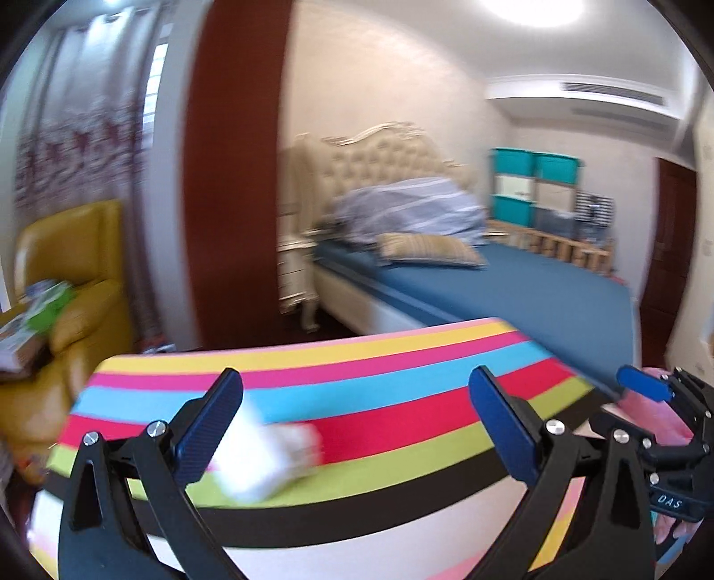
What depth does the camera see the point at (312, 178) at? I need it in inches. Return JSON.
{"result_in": 69.0}
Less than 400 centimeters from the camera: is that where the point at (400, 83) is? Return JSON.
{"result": true}
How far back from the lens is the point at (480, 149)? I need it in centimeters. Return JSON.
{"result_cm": 285.1}
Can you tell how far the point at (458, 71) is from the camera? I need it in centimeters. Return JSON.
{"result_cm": 231.2}
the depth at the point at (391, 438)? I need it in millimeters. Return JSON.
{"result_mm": 280}
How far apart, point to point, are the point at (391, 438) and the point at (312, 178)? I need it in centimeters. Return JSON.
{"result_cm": 178.2}
